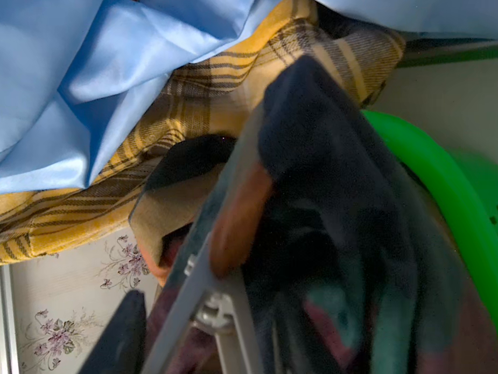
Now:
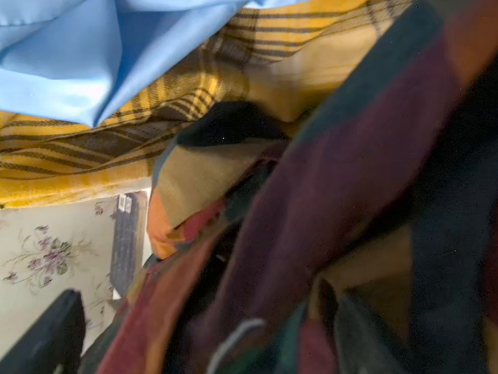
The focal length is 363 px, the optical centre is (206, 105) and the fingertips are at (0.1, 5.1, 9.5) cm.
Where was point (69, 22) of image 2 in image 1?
[34, 133]
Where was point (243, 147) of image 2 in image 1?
[202, 181]
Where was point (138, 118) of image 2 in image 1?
[128, 164]
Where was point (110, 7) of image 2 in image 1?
[63, 109]
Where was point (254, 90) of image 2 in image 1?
[214, 121]
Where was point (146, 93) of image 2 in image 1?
[128, 146]
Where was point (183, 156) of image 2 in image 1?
[149, 199]
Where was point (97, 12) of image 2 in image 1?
[53, 118]
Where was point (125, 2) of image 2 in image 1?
[76, 99]
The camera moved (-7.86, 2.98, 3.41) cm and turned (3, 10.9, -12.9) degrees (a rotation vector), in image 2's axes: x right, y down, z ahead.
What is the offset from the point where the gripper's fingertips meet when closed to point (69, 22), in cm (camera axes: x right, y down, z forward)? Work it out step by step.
Match in image 1: (34, 133)
Lens distortion: small
Corrected for the turn = (34, 133) rotated by (-3, -10.9, 12.9) degrees = (-65, 104)
Shift in x = -65 - 69 = -134 px
Pixels from centre = -65 - 206 = -271 px
Depth = (focal length * move right - pixels from centre * move ahead) / shift = (363 * (-7.86) - (-271) * 3.41) / (-134) = (-2853.18 - (-924.11)) / (-134) = -1929.07 / (-134) = 14.4 cm
Right of the camera: about -5.5 cm
Down from the camera: about -3.1 cm
From the fingertips = (right, down, depth) - fingertips = (-5.5, -3.1, 14.4) - (0.1, 5.1, 9.5) = (-5.6, -8.2, 4.9) cm
If I closed now, would that point be between the fingertips? no
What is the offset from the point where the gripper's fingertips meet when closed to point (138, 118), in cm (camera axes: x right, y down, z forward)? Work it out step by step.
Match in image 1: (128, 164)
Lens distortion: small
Corrected for the turn = (128, 164) rotated by (-3, -10.9, 12.9) degrees = (37, 160)
Shift in x = 37 - 138 = -101 px
Pixels from centre = 37 - 206 = -169 px
Depth = (focal length * move right - pixels from centre * move ahead) / shift = (363 * (-7.86) - (-169) * 3.41) / (-101) = (-2853.18 - (-576.29)) / (-101) = -2276.89 / (-101) = 22.5 cm
Right of the camera = (x - centre x) * depth / focal length = (138 - 206) * 22.5 / 363 = -4.2 cm
Down from the camera = (y - centre y) * depth / focal length = (118 - 105) * 22.5 / 363 = 0.8 cm
From the fingertips = (right, down, depth) - fingertips = (-4.2, 0.8, 22.5) - (0.1, 5.1, 9.5) = (-4.3, -4.3, 13.0) cm
If I closed now, would that point be between the fingertips? no
